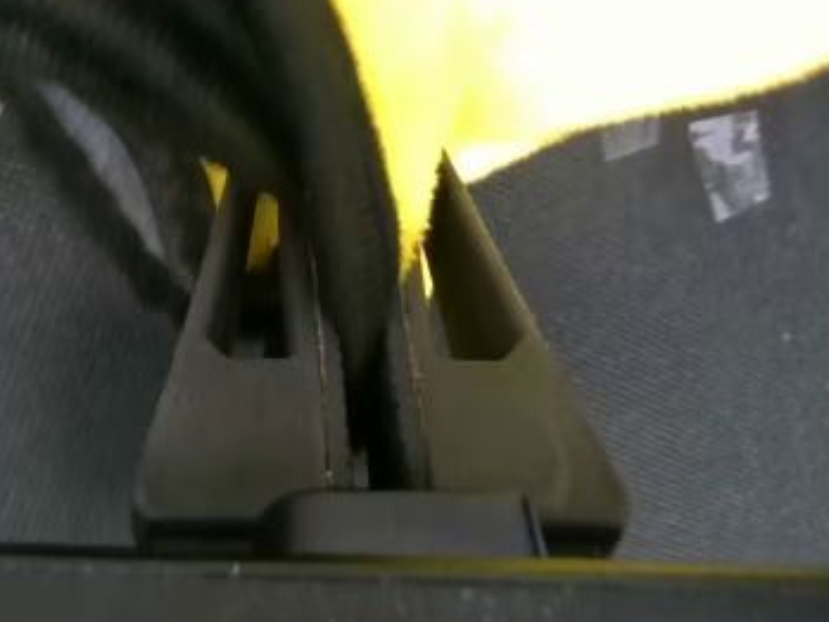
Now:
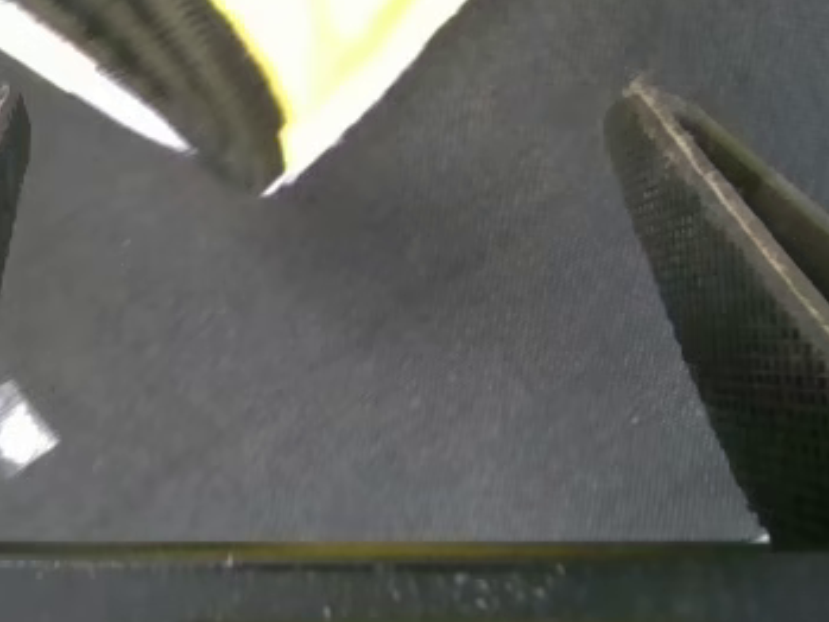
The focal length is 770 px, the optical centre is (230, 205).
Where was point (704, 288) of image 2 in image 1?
on the gripper
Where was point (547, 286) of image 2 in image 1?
out of view
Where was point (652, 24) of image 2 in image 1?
out of view
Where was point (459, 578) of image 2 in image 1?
on the gripper
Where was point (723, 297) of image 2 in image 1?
on the gripper
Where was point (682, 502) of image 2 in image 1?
out of view
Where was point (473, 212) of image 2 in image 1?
out of view
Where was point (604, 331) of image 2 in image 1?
out of view
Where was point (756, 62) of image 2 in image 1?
out of view
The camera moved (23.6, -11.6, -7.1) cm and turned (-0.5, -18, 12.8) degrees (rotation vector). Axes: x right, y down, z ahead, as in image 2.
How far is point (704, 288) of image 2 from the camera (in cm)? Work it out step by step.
In image 1: it moves with the camera, so can't triangulate
Depth ~ 9.7 cm
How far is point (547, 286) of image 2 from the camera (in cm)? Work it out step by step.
In image 1: out of view, so can't triangulate
Depth ~ 20.2 cm
